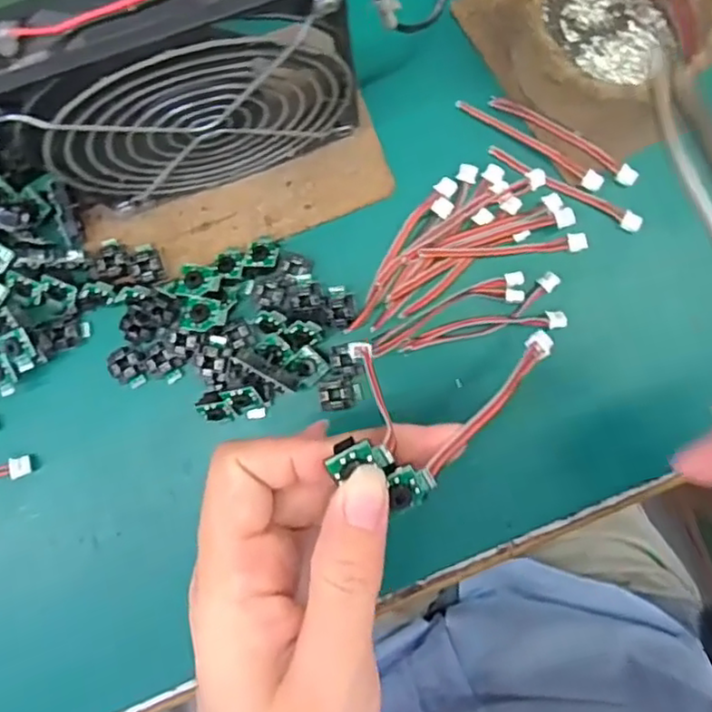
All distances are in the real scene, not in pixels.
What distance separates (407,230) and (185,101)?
116 millimetres

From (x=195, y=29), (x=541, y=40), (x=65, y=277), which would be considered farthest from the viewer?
(x=65, y=277)

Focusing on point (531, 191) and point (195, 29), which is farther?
point (531, 191)

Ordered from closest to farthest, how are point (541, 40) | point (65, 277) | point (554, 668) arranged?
point (541, 40) → point (65, 277) → point (554, 668)

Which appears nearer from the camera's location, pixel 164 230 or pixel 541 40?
pixel 541 40

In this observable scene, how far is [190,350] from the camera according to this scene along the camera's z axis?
28.1 centimetres

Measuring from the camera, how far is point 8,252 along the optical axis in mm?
284

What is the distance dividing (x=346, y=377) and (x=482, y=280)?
75 millimetres

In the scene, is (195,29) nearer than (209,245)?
Yes

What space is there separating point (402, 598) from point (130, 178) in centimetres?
20.8

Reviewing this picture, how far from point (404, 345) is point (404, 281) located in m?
0.029

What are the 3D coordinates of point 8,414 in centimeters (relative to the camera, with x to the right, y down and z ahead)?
(-15.4, 2.4, 29.9)

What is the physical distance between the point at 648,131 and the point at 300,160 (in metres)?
0.159

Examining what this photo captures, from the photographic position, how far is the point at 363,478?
184mm

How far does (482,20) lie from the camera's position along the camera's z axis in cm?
29.0

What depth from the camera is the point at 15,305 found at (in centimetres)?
28.9

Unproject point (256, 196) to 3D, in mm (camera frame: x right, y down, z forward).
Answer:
(-46, -75, 292)

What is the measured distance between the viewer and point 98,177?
0.797 feet

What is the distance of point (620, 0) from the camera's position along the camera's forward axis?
0.289 m

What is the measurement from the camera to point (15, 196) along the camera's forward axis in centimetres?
29.3

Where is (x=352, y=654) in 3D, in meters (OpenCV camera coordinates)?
(-0.001, 0.076, 0.181)

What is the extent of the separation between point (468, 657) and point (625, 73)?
324 mm

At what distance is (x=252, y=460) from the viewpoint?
0.191 m
